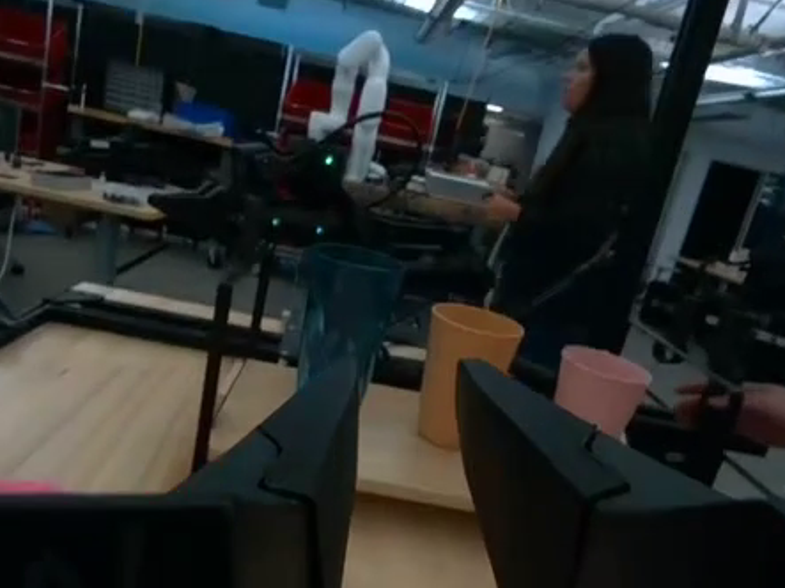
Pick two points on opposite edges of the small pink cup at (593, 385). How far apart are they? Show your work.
Actual size ≈ 7.4 cm
Edges: (560, 368), (637, 407)
Size in pixels = √((637 − 560)² + (407 − 368)²) = 86 px
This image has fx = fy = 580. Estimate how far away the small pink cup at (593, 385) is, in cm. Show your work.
Distance = focal length × actual size ÷ size in pixels = 580 × 7.4 ÷ 86 = 49.9 cm
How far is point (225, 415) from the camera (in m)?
0.517
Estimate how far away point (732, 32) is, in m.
4.293
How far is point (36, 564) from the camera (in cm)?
3.5
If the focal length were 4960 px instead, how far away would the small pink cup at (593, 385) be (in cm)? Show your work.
Distance = focal length × actual size ÷ size in pixels = 4960 × 7.4 ÷ 86 = 426.8 cm
